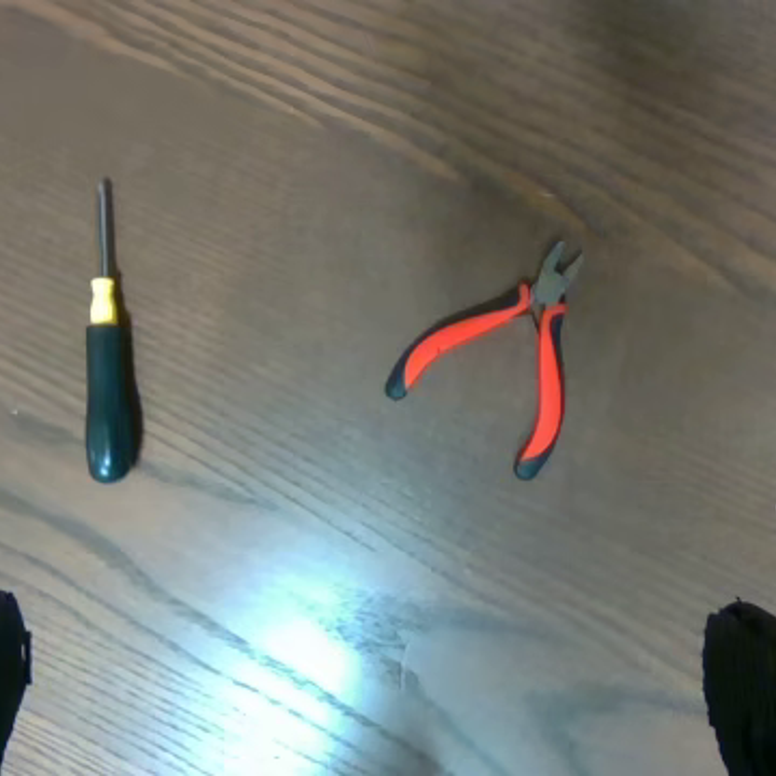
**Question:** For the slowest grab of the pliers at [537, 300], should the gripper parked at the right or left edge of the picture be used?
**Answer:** Left.

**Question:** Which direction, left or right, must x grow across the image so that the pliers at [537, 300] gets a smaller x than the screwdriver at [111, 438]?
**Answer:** Left.

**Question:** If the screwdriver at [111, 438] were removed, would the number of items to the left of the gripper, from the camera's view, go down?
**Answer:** Yes.

